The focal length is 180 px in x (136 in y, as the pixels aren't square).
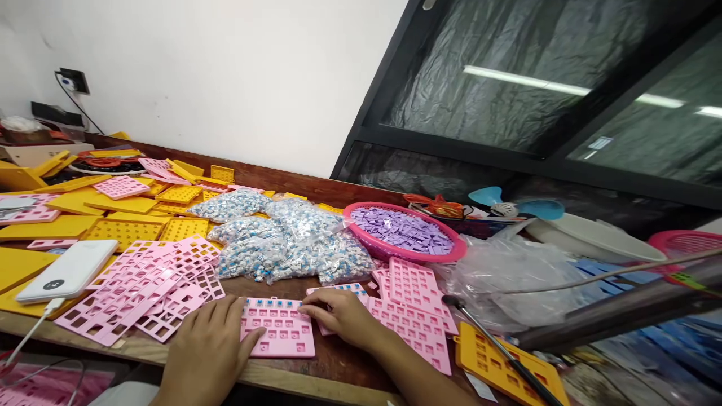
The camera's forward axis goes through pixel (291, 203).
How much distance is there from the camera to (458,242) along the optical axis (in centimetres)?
51.0

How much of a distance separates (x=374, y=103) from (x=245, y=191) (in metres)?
0.61

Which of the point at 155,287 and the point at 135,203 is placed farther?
the point at 135,203

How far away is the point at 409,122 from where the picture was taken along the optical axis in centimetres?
75.4

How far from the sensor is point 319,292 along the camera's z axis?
312mm

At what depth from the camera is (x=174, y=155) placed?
79.8 centimetres

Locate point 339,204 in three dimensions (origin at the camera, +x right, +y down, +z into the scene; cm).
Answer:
(22.7, 0.6, 84.3)

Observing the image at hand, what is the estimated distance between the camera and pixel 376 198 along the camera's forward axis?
817mm

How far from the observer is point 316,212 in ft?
1.79

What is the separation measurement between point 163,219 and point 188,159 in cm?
45.0

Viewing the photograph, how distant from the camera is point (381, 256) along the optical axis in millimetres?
503

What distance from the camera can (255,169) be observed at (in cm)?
77.8

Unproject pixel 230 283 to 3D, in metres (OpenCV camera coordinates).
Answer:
(-0.130, 0.228, 0.384)

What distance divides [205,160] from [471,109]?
3.657 feet

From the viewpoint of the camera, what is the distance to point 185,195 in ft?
2.10

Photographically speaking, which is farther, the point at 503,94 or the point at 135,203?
the point at 503,94

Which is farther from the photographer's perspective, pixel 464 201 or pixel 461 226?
pixel 464 201

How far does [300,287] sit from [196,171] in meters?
0.75

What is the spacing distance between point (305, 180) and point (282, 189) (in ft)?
0.40

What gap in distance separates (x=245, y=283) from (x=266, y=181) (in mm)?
551

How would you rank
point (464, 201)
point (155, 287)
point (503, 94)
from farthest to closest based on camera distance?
point (464, 201) > point (503, 94) > point (155, 287)

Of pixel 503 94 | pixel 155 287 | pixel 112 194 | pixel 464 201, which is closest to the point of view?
pixel 155 287

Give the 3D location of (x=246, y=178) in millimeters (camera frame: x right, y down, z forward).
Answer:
(-204, -149, 814)
